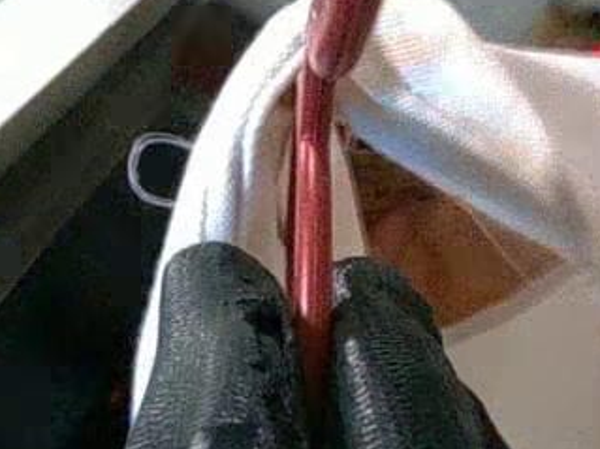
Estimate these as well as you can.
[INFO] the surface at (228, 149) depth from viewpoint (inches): 4.3
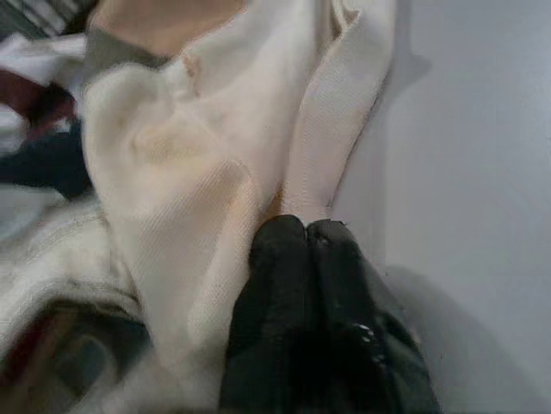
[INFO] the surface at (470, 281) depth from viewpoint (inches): 3.7
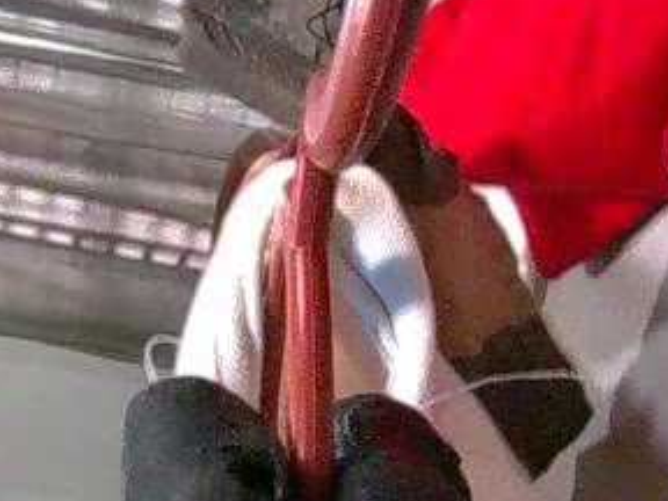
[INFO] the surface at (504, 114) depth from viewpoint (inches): 10.4
